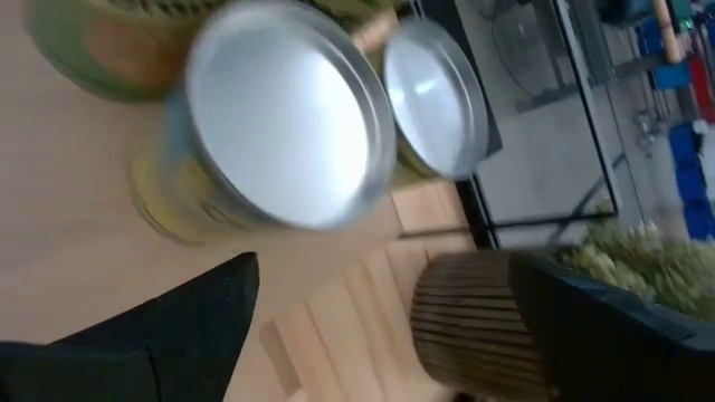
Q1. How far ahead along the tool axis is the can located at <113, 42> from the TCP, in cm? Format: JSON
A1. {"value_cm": 3.9}

